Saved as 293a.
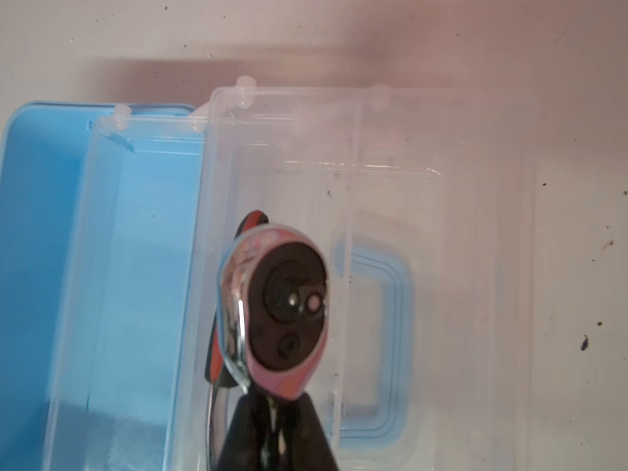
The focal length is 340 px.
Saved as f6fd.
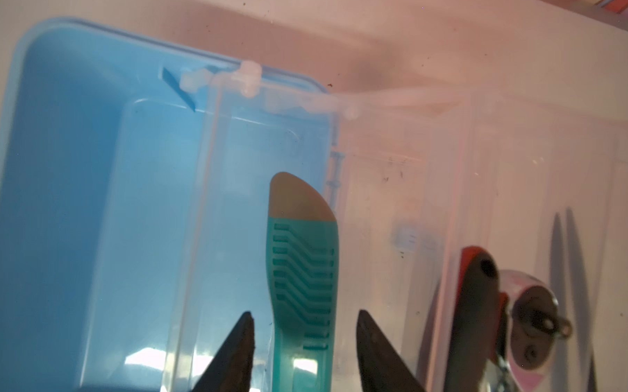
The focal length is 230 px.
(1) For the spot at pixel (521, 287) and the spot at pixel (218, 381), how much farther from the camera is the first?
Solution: 3 cm
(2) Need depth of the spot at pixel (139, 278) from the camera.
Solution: 17 cm
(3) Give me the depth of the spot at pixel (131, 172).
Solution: 17 cm
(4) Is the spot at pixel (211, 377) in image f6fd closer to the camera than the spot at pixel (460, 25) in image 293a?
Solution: yes
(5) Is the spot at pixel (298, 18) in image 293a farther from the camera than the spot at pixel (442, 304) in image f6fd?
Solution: yes
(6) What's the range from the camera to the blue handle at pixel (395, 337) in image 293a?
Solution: 26 cm
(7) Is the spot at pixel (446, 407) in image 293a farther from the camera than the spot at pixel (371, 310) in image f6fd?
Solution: yes
